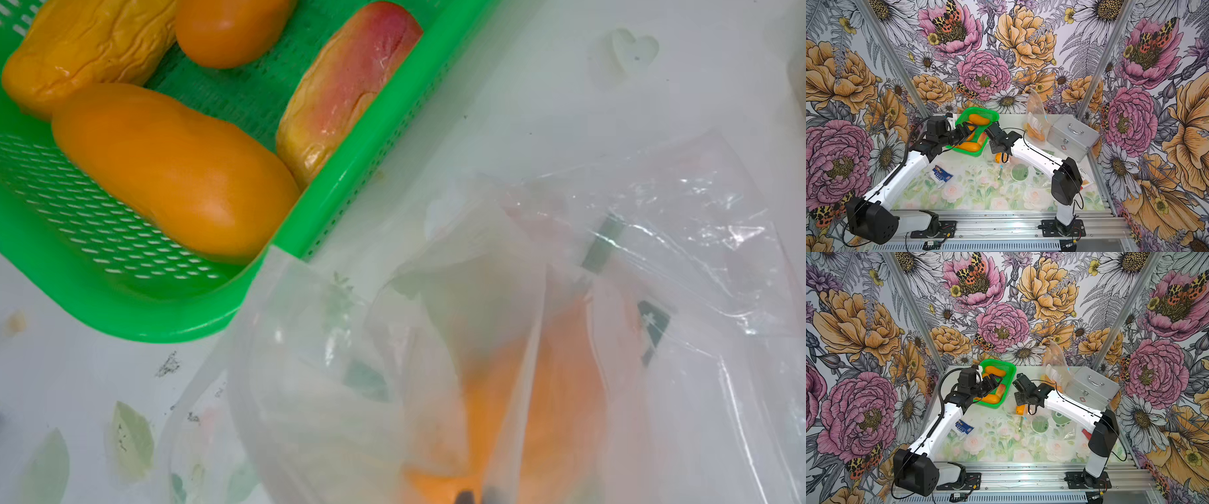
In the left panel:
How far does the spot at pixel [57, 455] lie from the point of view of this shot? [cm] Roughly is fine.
Approximately 29 centimeters
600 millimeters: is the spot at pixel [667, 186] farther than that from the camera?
No
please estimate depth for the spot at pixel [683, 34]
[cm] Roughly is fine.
Approximately 28 centimeters
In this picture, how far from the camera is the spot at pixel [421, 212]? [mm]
Approximately 289 millimeters
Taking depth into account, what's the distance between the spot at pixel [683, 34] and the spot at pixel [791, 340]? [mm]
Approximately 202 millimeters
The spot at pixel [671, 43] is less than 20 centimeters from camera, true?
No
